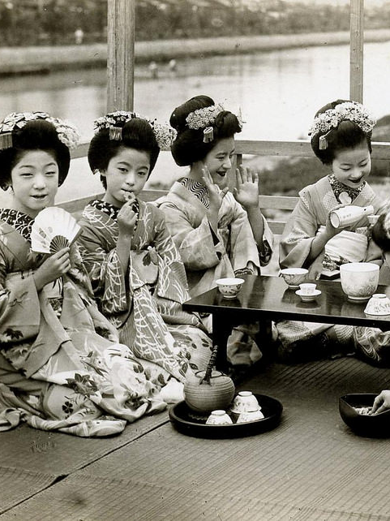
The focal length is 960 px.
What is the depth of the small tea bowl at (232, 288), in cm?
468.8
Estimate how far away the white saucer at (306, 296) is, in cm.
461.7
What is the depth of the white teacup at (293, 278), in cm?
485.5
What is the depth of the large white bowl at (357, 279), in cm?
460.9
